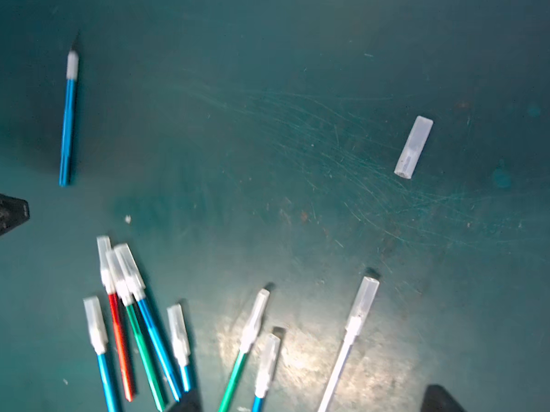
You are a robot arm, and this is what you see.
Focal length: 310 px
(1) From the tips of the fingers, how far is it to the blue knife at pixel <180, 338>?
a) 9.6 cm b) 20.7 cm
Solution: b
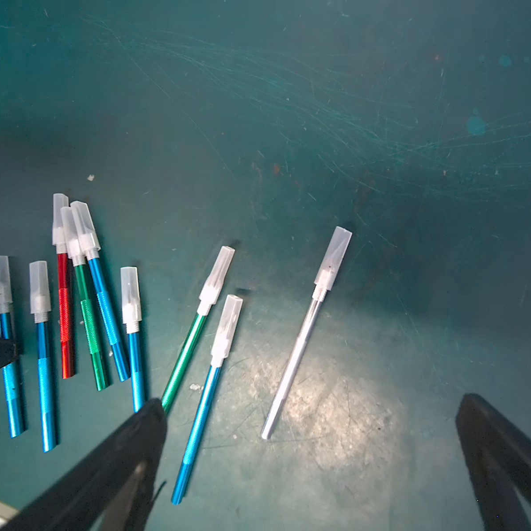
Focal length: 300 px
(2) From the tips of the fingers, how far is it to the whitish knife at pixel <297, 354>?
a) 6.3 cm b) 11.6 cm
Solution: b
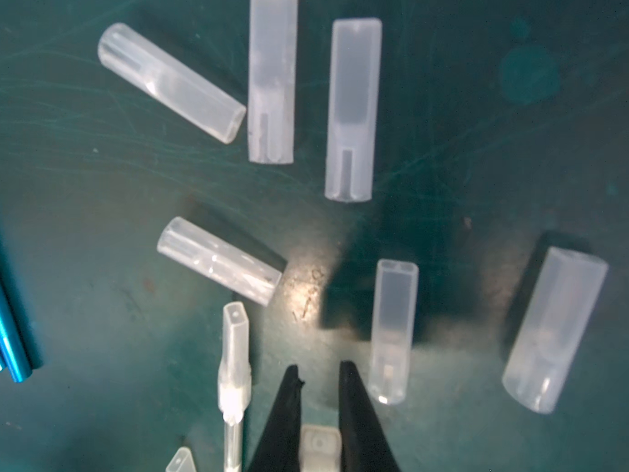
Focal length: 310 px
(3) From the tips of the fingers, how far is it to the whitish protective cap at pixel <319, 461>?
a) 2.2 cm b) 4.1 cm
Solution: a
